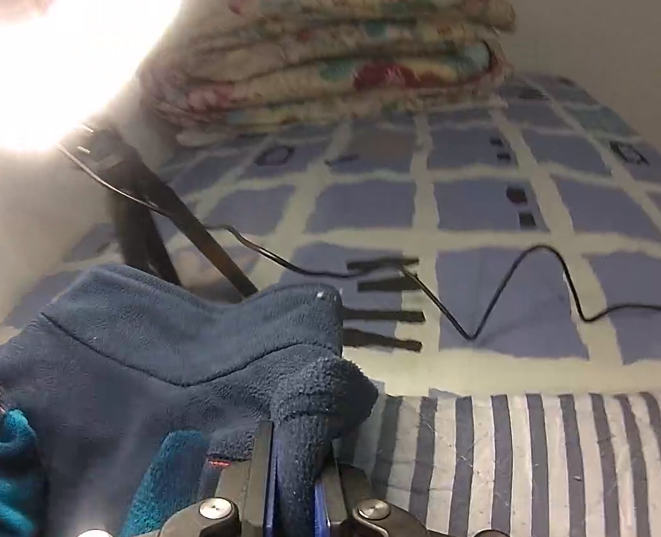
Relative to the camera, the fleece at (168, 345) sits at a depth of 19.0 centimetres.
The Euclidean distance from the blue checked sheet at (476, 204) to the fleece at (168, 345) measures 34.6 centimetres.
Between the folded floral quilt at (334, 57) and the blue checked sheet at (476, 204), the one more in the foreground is the blue checked sheet.
